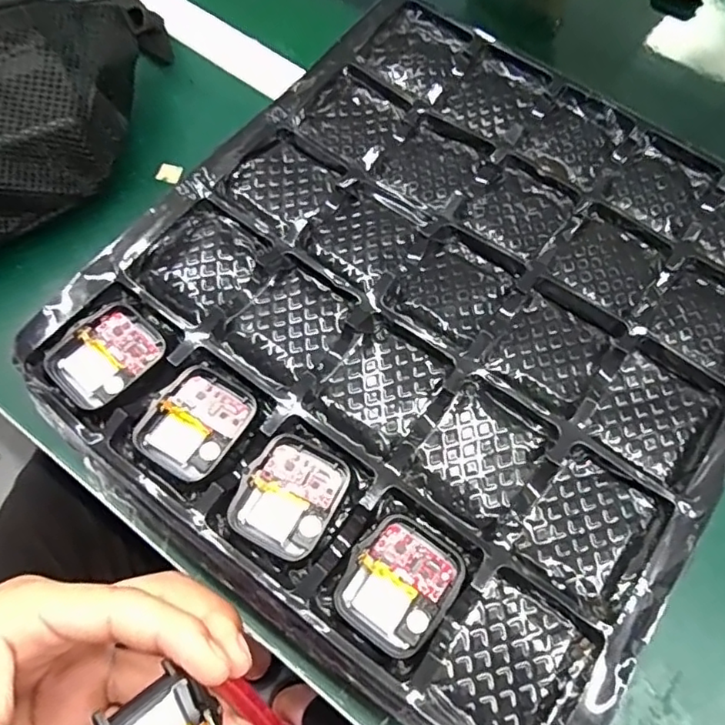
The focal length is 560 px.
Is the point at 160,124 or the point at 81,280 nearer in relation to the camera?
the point at 81,280

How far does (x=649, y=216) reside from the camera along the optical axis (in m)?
0.275

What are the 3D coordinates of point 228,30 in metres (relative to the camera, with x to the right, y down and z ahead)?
(-0.118, -0.294, 0.511)

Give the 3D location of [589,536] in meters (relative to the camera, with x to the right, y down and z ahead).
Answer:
(0.087, 0.067, 0.210)

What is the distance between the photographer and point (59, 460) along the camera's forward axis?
34.2cm

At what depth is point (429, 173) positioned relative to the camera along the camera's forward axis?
288mm

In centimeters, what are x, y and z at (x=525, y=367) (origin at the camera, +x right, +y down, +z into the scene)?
(7.0, 0.2, 23.5)

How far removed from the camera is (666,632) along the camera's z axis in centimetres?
29.5

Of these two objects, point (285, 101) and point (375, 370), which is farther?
point (285, 101)

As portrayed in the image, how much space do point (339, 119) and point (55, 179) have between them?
20.3 centimetres

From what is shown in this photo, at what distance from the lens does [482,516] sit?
0.217 m

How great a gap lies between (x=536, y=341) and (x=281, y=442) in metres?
0.117

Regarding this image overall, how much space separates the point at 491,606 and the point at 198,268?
19.0cm

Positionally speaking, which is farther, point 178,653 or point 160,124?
point 160,124

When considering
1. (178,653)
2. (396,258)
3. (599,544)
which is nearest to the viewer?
(178,653)

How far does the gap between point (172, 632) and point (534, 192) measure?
251 millimetres

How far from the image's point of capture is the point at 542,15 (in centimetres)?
110.0

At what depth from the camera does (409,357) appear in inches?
9.55

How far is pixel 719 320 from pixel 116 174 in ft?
1.266

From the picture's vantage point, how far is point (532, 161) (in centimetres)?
28.7

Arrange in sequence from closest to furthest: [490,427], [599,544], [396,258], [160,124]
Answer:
1. [599,544]
2. [490,427]
3. [396,258]
4. [160,124]

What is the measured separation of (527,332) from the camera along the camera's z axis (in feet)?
0.799

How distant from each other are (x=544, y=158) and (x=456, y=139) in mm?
47
